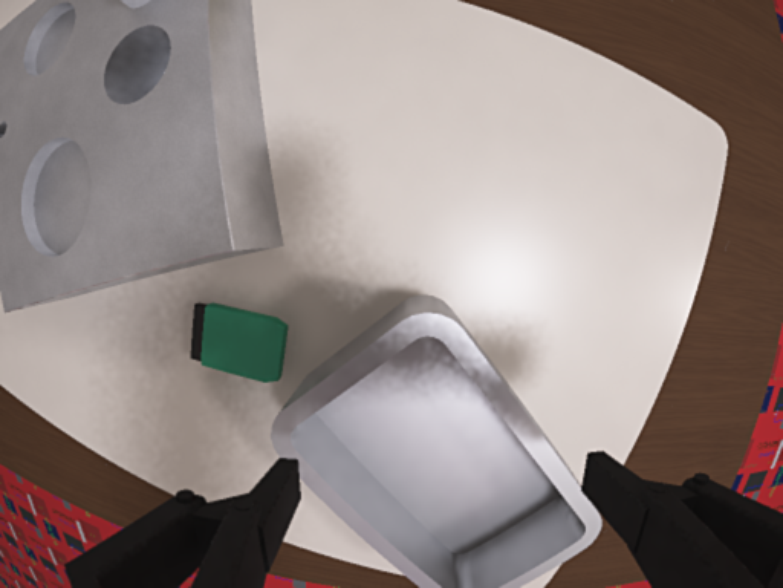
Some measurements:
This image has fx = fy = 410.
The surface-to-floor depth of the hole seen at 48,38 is 0.9 cm.
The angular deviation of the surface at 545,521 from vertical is 0 degrees.
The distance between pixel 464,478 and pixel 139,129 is 20.8 cm.
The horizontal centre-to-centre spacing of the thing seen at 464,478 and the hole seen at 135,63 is 21.2 cm.
